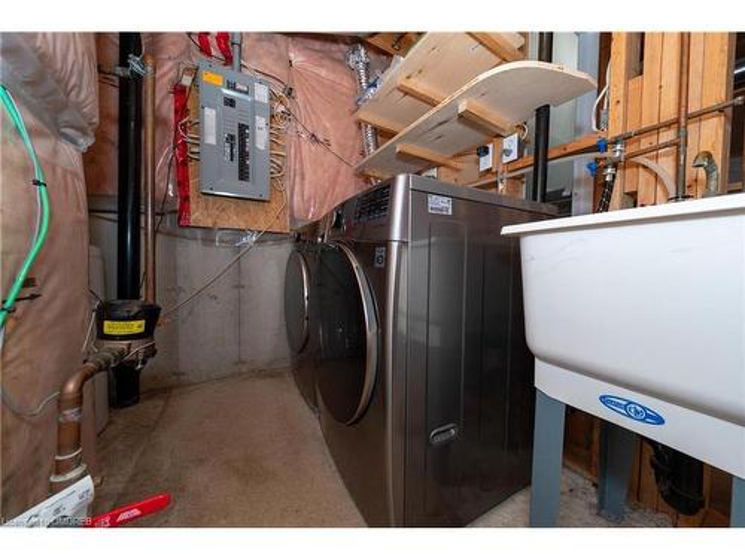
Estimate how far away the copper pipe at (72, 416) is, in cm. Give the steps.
Endpoints: (101, 348), (52, 493)
Real size ≈ 33.4 cm
Size in the image = √((101 - 52)² + (493 - 348)²) = 153 px
Focal length ≈ 310 px
Depth = focal length · real size / size in the image = 310 · 33.4 / 153 = 67.7 cm
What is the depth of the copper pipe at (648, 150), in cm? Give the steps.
Endpoints: (624, 157), (678, 141)
Real size ≈ 18.5 cm
Size in the image = √((678 - 624)² + (157 - 141)²) = 56 px
Depth = focal length · real size / size in the image = 310 · 18.5 / 56 = 102.4 cm
